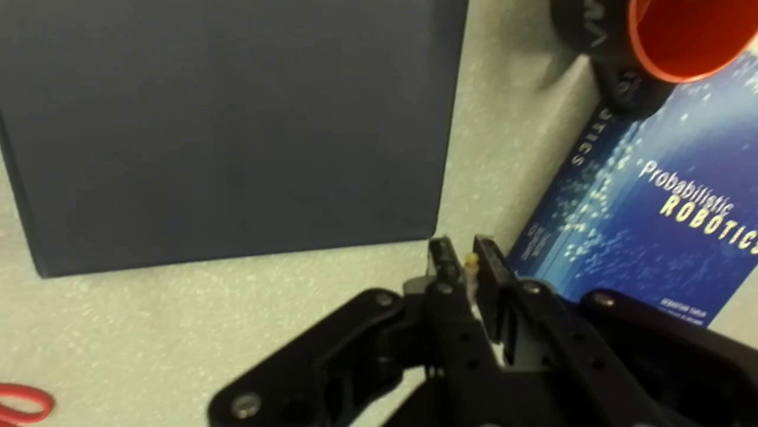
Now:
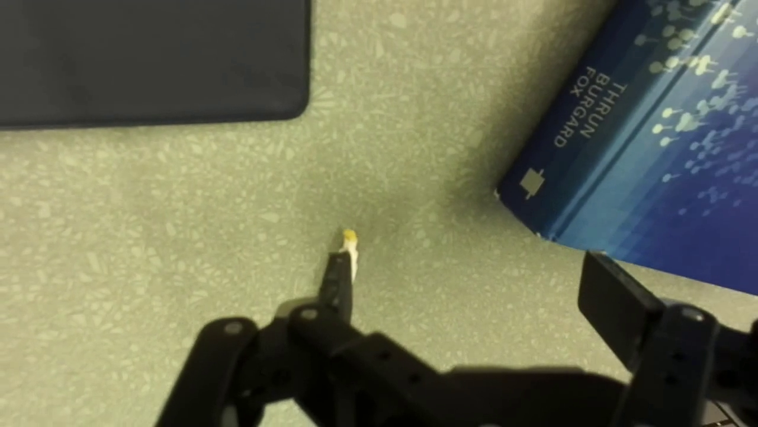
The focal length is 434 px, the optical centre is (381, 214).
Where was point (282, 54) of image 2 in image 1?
[427, 214]
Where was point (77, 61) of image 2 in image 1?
[351, 222]
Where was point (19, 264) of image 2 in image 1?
[291, 311]
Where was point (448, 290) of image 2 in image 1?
hidden
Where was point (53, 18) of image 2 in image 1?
[349, 208]
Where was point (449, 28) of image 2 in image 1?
[497, 198]
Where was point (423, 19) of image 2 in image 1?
[486, 195]
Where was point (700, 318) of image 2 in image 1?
on the gripper
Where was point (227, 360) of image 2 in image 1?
on the gripper
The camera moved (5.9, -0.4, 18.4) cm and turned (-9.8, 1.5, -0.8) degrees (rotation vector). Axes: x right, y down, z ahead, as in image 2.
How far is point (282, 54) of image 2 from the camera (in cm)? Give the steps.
Same point in image 1: (427, 214)
Lens distortion: small
Without the rotation = (427, 214) rotated by (9.8, -1.5, 0.8) degrees = (417, 140)
Parallax in x = 417 − 282 = 135 px
Pixels from centre = 417 − 381 = 36 px
Depth = (focal length × move right − pixels from centre × move ahead) / parallax = (434 × 5.9 − 36 × 18.4) / 135 = (2560.6 − 662.4) / 135 = 1898.2 / 135 = 14.1 cm
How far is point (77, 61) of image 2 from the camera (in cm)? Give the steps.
Same point in image 1: (351, 222)
Lens distortion: small
Without the rotation = (351, 222) rotated by (9.8, -1.5, 0.8) degrees = (340, 147)
Parallax in x = 340 − 77 = 263 px
Pixels from centre = 340 − 381 = -41 px
Depth = (focal length × move right − pixels from centre × move ahead) / parallax = (434 × 5.9 − (-41) × 18.4) / 263 = (2560.6 − (-754.4)) / 263 = 3315 / 263 = 12.6 cm
